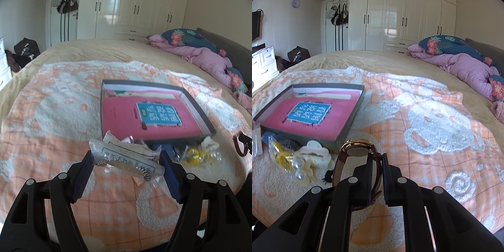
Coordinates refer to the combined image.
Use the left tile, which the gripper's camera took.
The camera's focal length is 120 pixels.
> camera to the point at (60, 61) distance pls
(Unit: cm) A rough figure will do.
roughly 54 cm
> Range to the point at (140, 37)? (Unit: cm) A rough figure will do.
roughly 211 cm
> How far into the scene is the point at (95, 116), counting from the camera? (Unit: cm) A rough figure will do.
roughly 29 cm
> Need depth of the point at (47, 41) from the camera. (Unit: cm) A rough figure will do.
roughly 206 cm
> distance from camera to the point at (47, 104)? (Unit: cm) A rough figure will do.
roughly 29 cm
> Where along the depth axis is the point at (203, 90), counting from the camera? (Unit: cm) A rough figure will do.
roughly 51 cm
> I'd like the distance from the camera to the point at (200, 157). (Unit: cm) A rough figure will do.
roughly 21 cm
